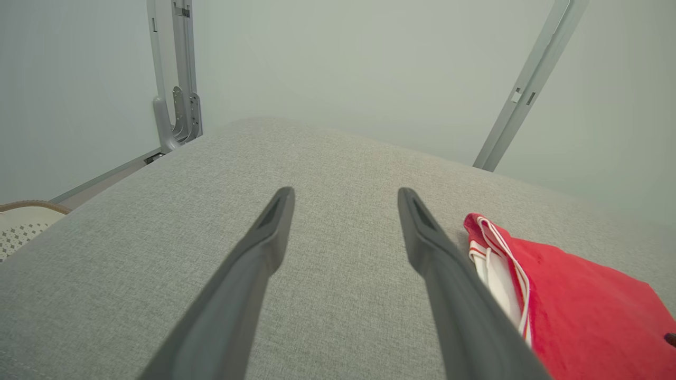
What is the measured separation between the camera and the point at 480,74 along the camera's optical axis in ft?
2.125

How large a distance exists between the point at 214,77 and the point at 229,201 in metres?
0.669

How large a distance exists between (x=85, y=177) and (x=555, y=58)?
3.804 ft

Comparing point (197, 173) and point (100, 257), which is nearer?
point (100, 257)

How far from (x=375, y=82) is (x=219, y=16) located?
0.457 m

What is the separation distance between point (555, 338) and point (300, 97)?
745 mm

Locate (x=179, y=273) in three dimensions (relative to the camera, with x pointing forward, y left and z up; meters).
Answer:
(0.203, 0.125, -0.073)

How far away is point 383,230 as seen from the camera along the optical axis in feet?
0.918

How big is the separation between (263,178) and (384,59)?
532 millimetres

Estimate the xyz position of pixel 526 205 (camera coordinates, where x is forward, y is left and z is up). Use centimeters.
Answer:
(38.5, -28.5, -3.7)

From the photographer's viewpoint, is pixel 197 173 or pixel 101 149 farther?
pixel 101 149

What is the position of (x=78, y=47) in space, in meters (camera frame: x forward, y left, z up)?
(0.492, 0.521, 0.270)

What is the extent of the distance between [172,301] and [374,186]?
24.8cm

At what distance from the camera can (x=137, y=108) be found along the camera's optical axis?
665 millimetres

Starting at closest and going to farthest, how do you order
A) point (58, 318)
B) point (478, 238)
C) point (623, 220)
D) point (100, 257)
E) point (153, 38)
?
1. point (58, 318)
2. point (100, 257)
3. point (478, 238)
4. point (623, 220)
5. point (153, 38)

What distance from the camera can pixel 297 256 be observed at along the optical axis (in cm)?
23.4

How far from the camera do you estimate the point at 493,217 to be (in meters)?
0.337

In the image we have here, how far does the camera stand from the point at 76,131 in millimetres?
541

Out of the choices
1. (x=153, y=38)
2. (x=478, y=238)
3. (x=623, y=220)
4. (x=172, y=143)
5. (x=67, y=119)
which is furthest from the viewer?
(x=172, y=143)

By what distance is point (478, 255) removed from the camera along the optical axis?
25.0 cm

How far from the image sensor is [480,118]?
0.707 m

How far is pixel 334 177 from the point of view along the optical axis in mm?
347

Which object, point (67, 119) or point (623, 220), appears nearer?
point (623, 220)
